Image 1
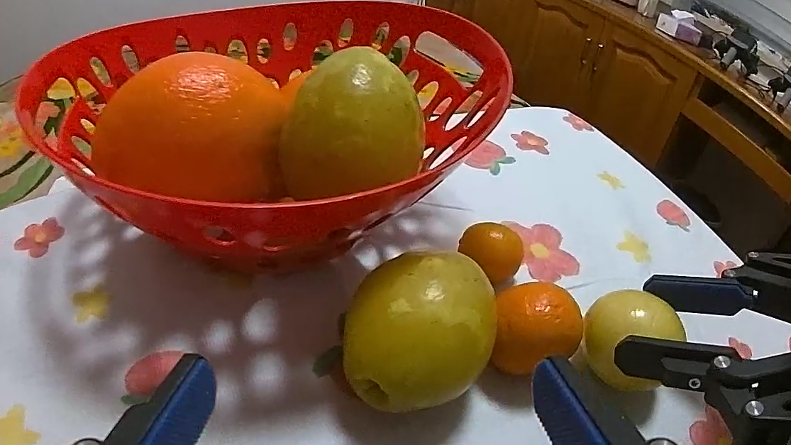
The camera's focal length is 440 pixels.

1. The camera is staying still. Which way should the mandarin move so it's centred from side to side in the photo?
Right.
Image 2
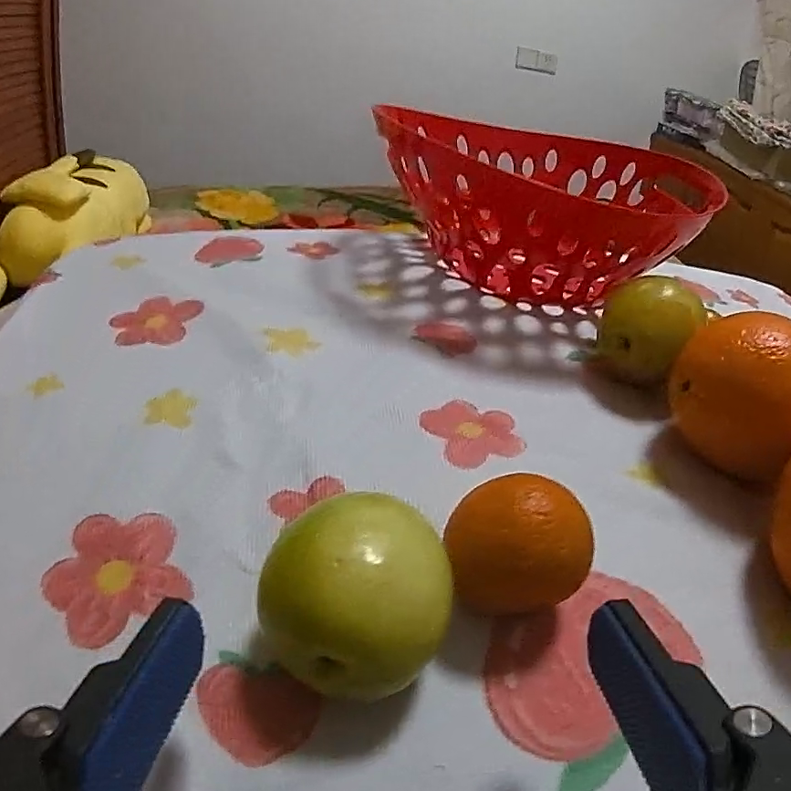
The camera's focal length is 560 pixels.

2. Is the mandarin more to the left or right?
Right.
